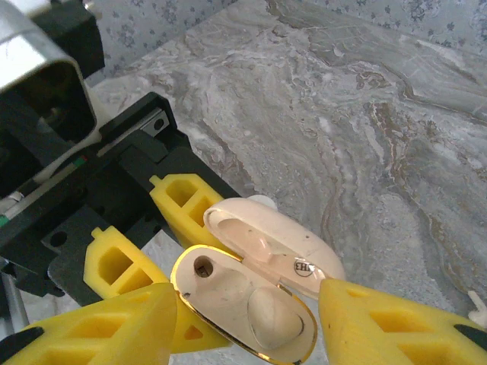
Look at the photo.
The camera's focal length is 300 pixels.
How much distance separates the camera from the small cream earbud at 276,325? I'd say 9 cm.
Need depth of the case from the camera. 10 cm.
